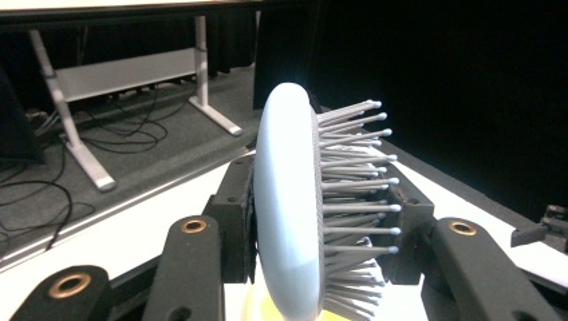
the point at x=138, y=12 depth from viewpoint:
0.88 meters
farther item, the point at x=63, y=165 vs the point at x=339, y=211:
the point at x=63, y=165
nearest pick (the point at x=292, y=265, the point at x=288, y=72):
the point at x=292, y=265
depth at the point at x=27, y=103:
1.47 meters
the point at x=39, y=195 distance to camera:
1.21 meters
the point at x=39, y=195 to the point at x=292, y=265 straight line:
1.54 meters
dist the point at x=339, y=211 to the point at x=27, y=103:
1.94 meters
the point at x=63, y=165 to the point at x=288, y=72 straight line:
1.20 meters
